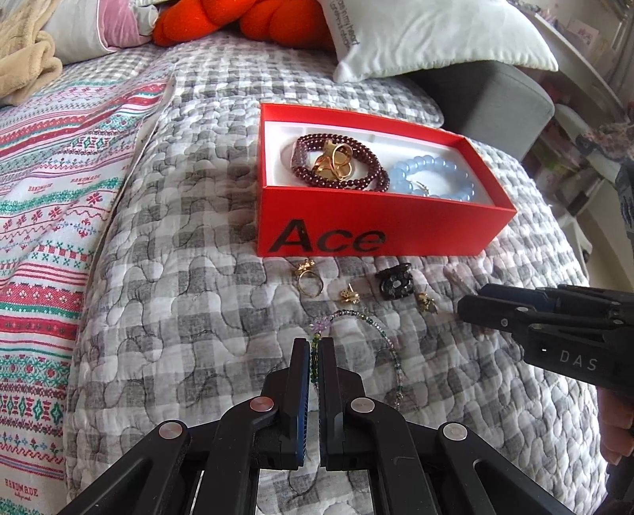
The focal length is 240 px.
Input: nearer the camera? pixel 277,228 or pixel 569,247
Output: pixel 277,228
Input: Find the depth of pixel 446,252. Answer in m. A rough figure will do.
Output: 0.21m
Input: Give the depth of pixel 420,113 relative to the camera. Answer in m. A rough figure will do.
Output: 0.40m
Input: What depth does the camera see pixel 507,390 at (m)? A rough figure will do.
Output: 0.16m
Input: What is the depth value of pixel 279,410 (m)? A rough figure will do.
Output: 0.08m
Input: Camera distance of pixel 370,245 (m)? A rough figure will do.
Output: 0.19m
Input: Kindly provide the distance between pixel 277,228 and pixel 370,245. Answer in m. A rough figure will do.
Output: 0.06m
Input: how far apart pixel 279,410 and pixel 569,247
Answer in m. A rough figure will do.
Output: 0.42m
